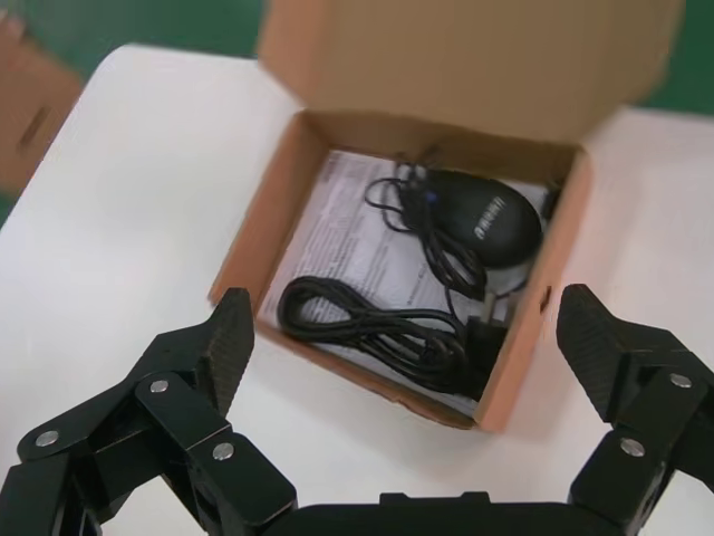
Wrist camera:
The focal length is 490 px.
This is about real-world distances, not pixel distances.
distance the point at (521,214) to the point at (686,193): 4 inches.
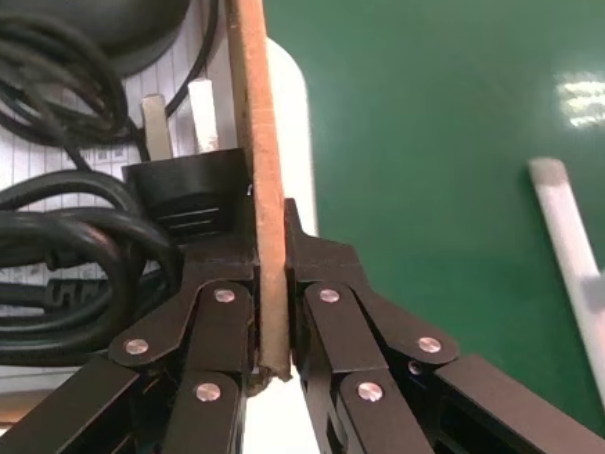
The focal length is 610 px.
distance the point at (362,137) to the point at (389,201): 6 inches.
